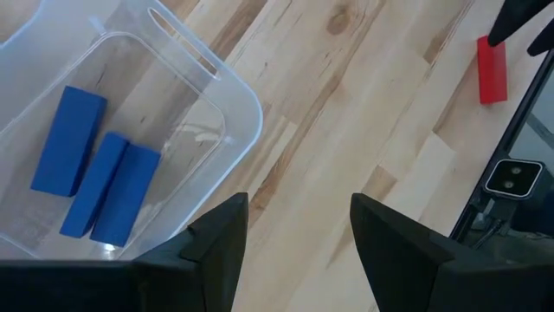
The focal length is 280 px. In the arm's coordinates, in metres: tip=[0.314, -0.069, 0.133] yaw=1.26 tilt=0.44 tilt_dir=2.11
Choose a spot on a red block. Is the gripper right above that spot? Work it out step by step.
Red block: at (491, 55)
Going straight down, the gripper lands at: (241, 176)
Error right in the image ~ 0.288 m
Error up in the image ~ 0.133 m
Image right, in the arm's axes = (cos(yaw), sin(yaw)) = (cos(1.26), sin(1.26)) = (0.306, 0.952)
Image up, in the arm's axes = (-sin(yaw), cos(yaw)) = (-0.952, 0.306)
Move = error right * image right + error up * image up = 0.288 * (0.306, 0.952) + 0.133 * (-0.952, 0.306) = (-0.038, 0.315) m
Target = tip + move = (0.314, -0.069) + (-0.038, 0.315) = (0.276, 0.246) m
Length of the move = sqrt((-0.038)**2 + 0.315**2) = 0.317 m
Lined up (within 0.02 m)? 0.317 >= 0.02, so no
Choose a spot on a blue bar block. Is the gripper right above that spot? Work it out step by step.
Blue bar block: at (139, 163)
Going straight down, the gripper lands at: (241, 176)
Error right in the image ~ -0.080 m
Error up in the image ~ 0.013 m
Image right, in the arm's axes = (cos(yaw), sin(yaw)) = (cos(1.26), sin(1.26)) = (0.306, 0.952)
Image up, in the arm's axes = (-sin(yaw), cos(yaw)) = (-0.952, 0.306)
Move = error right * image right + error up * image up = -0.080 * (0.306, 0.952) + 0.013 * (-0.952, 0.306) = (-0.037, -0.072) m
Target = tip + move = (0.314, -0.069) + (-0.037, -0.072) = (0.277, -0.141) m
Length of the move = sqrt((-0.037)**2 + (-0.072)**2) = 0.081 m
Lined up (within 0.02 m)? 0.081 >= 0.02, so no
